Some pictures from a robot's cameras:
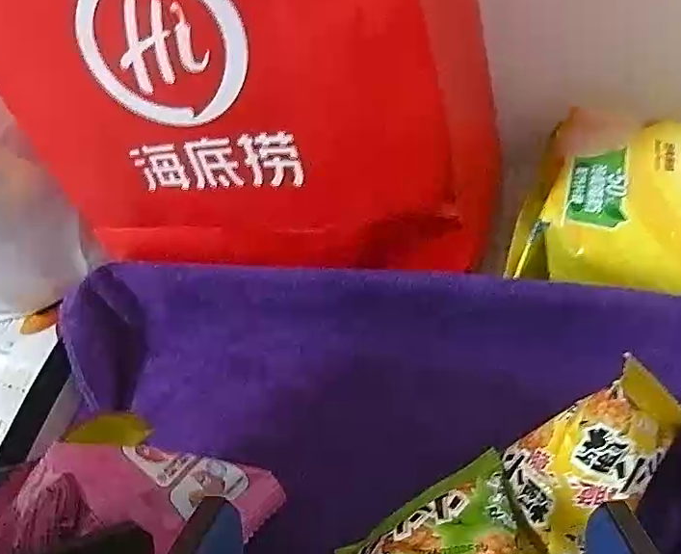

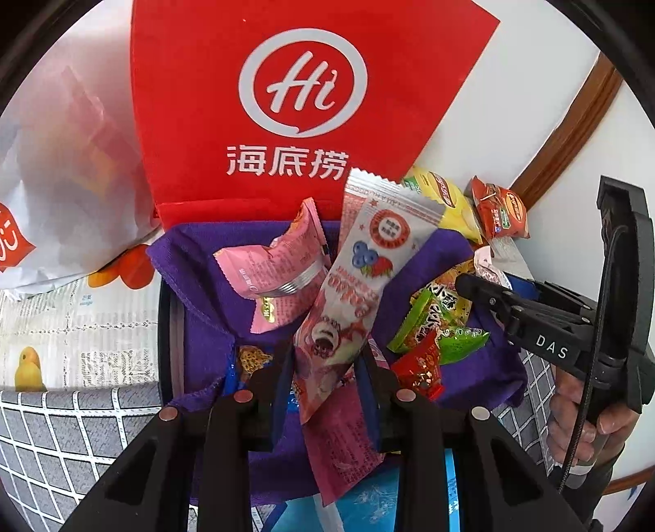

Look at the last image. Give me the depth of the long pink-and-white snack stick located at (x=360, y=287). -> approx. 0.080 metres
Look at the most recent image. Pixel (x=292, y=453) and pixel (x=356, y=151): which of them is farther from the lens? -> pixel (x=356, y=151)
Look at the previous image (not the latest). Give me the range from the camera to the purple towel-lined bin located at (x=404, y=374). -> approx. 0.258 metres
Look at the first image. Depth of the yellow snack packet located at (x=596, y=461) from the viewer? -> approx. 0.161 metres
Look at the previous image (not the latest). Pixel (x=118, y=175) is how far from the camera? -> approx. 0.295 metres
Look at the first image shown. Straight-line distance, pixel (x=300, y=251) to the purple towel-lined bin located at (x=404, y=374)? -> approx. 0.078 metres
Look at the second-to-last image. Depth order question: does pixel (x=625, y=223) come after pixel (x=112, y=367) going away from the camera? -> nope
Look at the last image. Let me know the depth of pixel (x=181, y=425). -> approx. 0.062 metres
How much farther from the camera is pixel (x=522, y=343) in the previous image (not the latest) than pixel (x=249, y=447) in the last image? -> 0.176 metres
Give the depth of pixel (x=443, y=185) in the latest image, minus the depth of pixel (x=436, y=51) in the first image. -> 0.125 metres
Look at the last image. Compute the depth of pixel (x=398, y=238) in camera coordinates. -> approx. 0.069 metres
